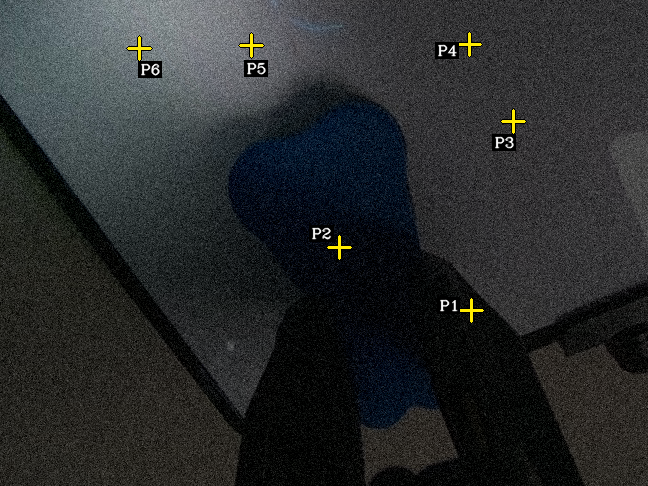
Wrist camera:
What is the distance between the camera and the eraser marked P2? 12.4 cm
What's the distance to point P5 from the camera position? 12.2 cm
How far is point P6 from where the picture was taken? 12.5 cm
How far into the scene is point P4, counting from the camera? 11.9 cm
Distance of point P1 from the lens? 10.0 cm
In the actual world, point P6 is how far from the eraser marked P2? 6.4 cm
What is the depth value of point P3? 12.8 cm
